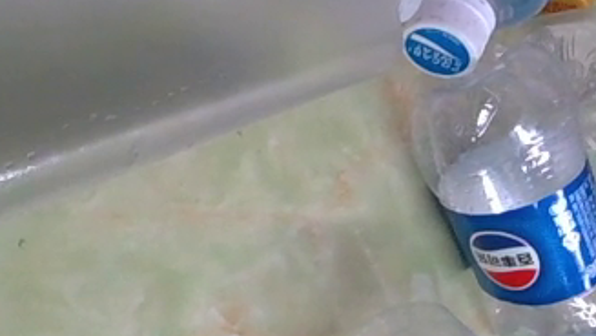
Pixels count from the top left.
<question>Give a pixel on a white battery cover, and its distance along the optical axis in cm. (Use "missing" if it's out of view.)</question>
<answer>missing</answer>
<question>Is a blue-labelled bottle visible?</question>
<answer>yes</answer>
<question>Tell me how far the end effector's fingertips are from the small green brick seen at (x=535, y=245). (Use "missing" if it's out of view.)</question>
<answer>missing</answer>
